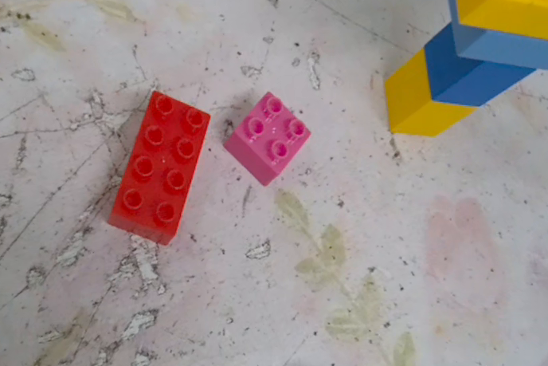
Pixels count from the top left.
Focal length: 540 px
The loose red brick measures 30 mm across.
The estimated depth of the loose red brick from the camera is 257 mm.
